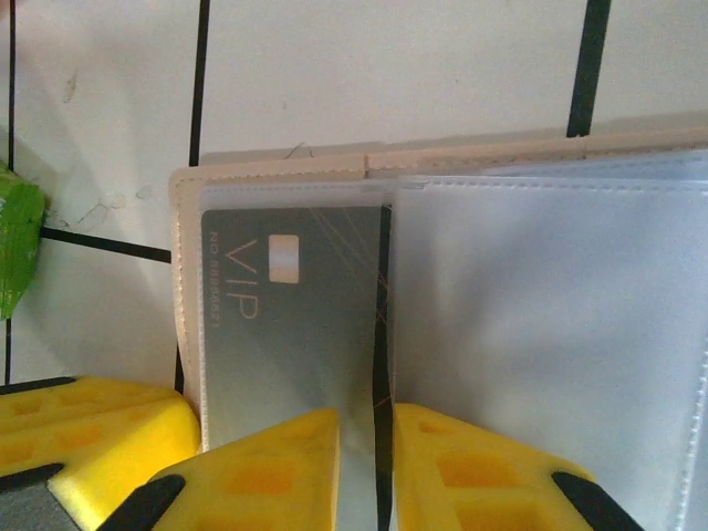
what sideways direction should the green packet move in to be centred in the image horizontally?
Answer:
right
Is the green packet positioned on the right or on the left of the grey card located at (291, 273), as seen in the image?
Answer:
left
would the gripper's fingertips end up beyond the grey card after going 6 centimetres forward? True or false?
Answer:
true
